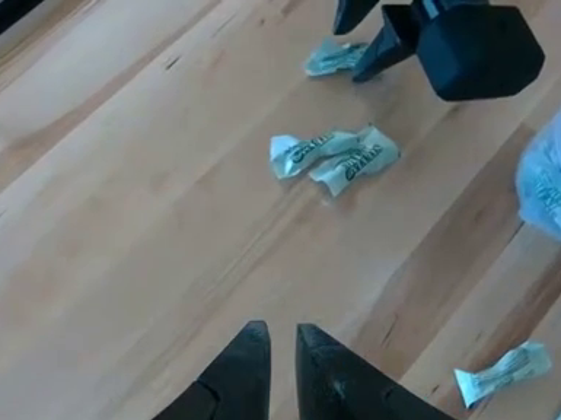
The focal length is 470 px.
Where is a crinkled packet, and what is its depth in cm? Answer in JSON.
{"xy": [365, 159], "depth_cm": 31.2}
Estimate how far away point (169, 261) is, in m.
0.30
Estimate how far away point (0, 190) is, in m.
0.31
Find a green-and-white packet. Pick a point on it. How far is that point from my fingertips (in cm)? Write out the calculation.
Where the fingertips would meet: pixel (287, 349), depth ≈ 11.0 cm
Green-and-white packet: pixel (523, 363), depth ≈ 27.6 cm
Forward = object depth − fingertip depth = 27.6 − 11.0 = 16.6 cm
Right of the fingertips ≈ 15.5 cm
Down from the fingertips ≈ 3.8 cm
Distance = √(forward² + right² + down²) = √(16.6² + 15.5² + 3.8²) = 23.0 cm
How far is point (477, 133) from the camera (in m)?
0.33
